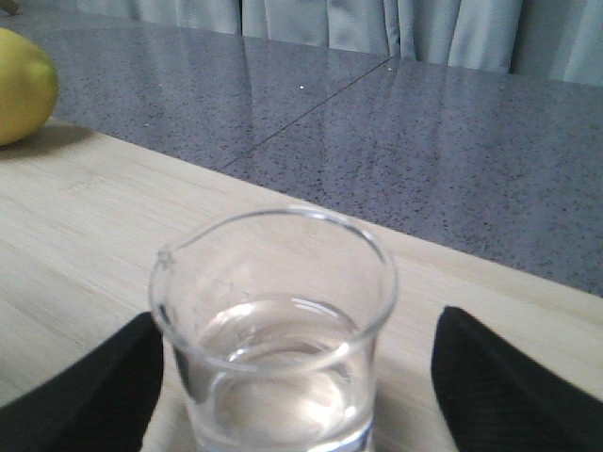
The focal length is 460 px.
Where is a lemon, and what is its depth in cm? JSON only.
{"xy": [24, 85], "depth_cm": 24.5}
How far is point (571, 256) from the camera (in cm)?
21.6
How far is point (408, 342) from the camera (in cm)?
14.9
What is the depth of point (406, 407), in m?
0.130
